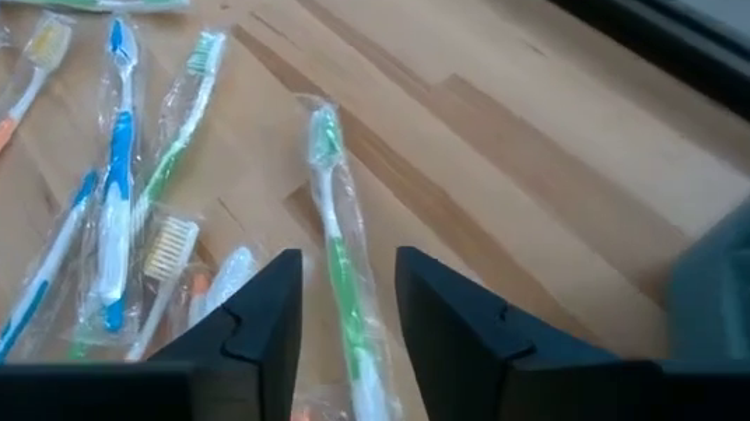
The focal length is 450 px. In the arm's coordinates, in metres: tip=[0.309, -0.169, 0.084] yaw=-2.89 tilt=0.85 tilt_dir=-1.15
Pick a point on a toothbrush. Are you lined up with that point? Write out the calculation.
Toothbrush: pixel (41, 284)
Where the gripper would land, going straight down: (380, 329)
Error right in the image ≈ -0.156 m
Error up in the image ≈ 0.021 m
Image right, in the arm's axes = (cos(yaw), sin(yaw)) = (cos(-2.89), sin(-2.89)) = (-0.969, -0.249)
Image up, in the arm's axes = (-sin(yaw), cos(yaw)) = (0.249, -0.969)
Move = error right · image right + error up · image up = -0.156 · (-0.969, -0.249) + 0.021 · (0.249, -0.969) = (0.156, 0.018) m
Target = tip + move = (0.309, -0.169) + (0.156, 0.018) = (0.465, -0.151) m
Length of the move = √(0.156² + 0.018²) = 0.157 m
Lined up (within 0.02 m)? 0.157 ≥ 0.02, so no
